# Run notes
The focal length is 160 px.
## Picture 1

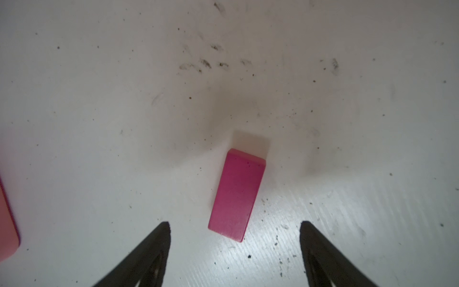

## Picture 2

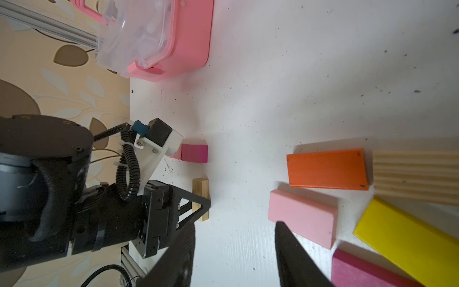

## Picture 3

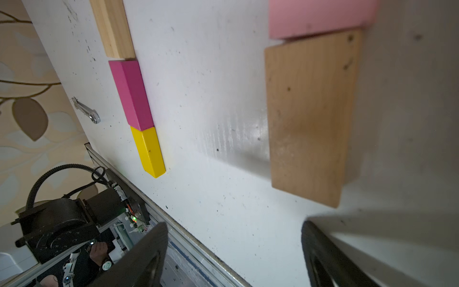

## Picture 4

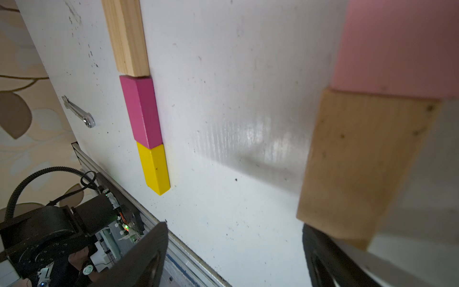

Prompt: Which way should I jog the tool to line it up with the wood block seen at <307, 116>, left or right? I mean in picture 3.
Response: Should be right.

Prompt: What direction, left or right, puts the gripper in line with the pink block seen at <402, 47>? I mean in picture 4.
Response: It's right for the pink block seen at <402, 47>.

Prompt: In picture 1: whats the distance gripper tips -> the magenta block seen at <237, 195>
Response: Distance is 0.028 m.

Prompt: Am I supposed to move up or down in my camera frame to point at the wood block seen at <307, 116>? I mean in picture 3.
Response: Nudge it up.

